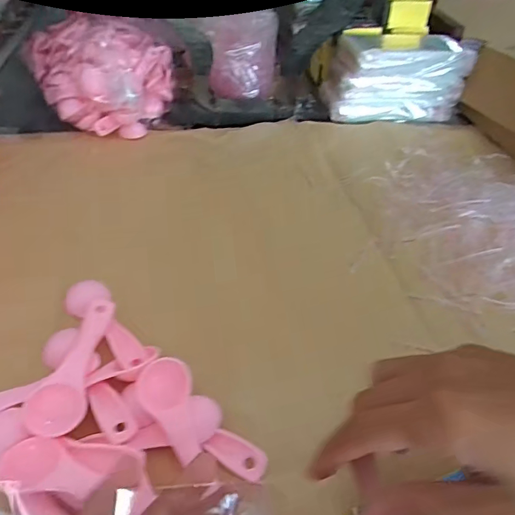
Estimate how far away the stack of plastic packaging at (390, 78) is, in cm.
65.1
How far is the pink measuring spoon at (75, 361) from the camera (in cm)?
30.2
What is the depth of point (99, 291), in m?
0.33
